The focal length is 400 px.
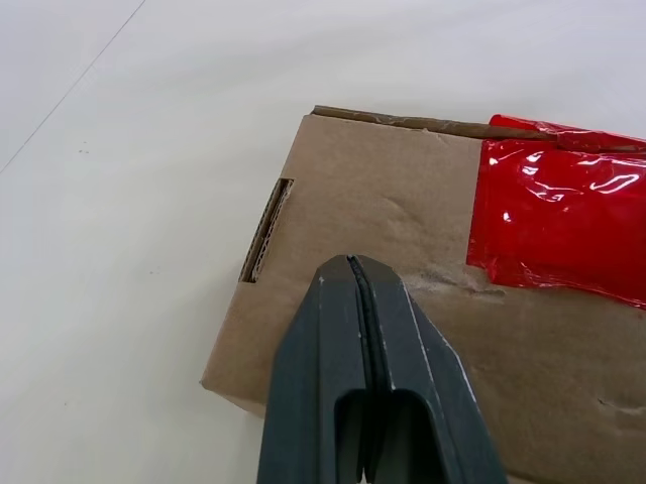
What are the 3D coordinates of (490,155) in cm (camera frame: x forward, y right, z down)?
(11.5, 4.8, -2.6)

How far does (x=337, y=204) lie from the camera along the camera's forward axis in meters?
0.112

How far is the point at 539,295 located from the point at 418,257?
0.030m

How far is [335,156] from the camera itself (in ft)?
0.392

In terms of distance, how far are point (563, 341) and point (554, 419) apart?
0.057 feet

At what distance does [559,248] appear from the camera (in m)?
0.099

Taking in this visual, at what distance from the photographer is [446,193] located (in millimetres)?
111

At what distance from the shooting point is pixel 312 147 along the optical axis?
0.122 meters

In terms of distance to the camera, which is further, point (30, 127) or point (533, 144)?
point (30, 127)

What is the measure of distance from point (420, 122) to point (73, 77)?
0.718 ft

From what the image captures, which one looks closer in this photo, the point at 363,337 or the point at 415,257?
the point at 363,337

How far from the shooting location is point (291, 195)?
115 mm

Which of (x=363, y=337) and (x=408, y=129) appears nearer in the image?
(x=363, y=337)

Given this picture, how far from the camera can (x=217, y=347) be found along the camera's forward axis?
9.5 centimetres

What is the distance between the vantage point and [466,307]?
0.095 m

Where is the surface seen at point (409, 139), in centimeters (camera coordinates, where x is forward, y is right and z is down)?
(12.0, 2.6, -3.1)

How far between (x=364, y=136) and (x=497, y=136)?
0.130 feet

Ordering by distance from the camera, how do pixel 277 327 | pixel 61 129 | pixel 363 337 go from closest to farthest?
pixel 363 337 → pixel 277 327 → pixel 61 129

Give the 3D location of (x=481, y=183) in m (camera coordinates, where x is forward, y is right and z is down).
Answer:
(0.111, 0.044, -0.017)

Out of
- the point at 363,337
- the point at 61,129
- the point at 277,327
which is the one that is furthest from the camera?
the point at 61,129

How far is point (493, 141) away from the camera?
0.118m

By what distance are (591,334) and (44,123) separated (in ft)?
0.865

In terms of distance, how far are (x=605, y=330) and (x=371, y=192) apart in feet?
0.213
